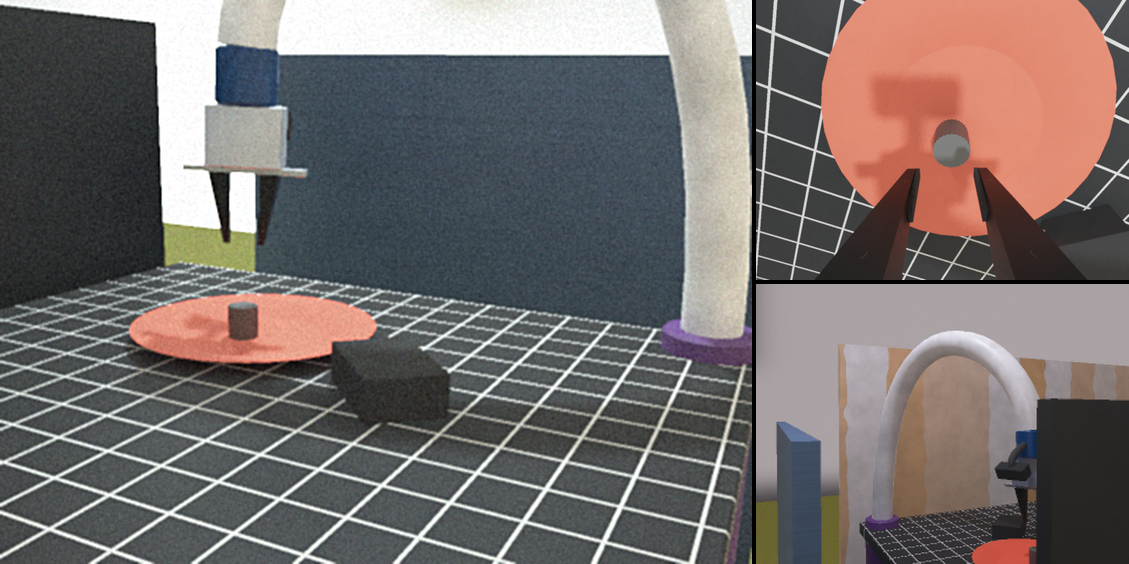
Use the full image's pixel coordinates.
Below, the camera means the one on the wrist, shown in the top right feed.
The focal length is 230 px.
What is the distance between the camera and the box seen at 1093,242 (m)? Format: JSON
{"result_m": 0.209}

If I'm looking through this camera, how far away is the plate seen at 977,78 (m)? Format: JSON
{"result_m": 0.179}

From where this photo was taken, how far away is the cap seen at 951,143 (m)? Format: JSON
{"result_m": 0.170}

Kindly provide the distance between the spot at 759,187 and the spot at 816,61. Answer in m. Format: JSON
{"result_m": 0.154}

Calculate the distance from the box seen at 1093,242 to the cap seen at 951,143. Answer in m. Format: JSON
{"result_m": 0.163}

